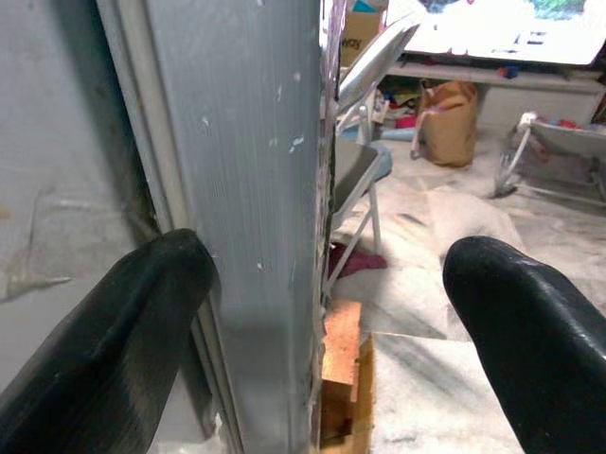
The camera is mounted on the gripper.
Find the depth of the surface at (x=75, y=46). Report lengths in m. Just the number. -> 0.070
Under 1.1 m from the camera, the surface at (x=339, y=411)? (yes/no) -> yes
